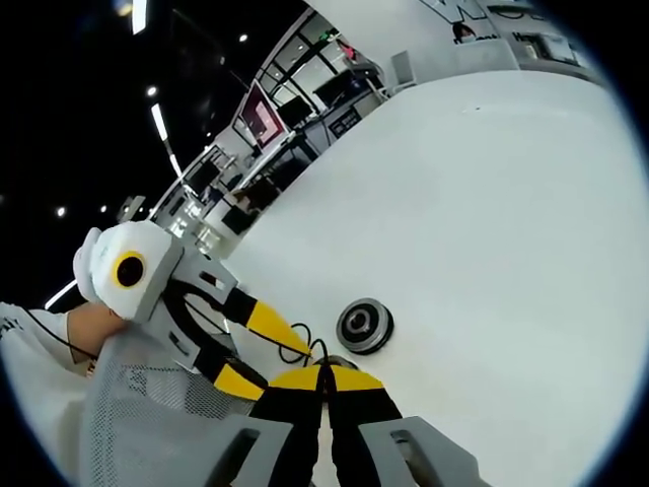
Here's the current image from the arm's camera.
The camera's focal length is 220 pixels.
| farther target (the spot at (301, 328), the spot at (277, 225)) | The spot at (277, 225) |
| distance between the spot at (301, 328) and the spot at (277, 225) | 29.2cm |
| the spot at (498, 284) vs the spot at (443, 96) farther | The spot at (443, 96) |
